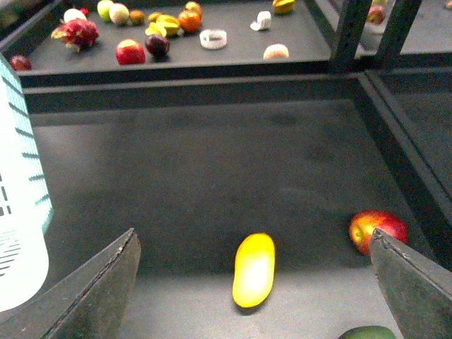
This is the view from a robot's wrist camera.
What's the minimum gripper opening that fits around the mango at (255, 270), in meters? 0.061 m
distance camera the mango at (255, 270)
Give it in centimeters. 42.6 cm
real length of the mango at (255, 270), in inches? 4.5 in
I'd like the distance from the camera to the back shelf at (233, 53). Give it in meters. 0.957 m
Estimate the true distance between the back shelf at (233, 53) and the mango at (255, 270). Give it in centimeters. 76.9 cm
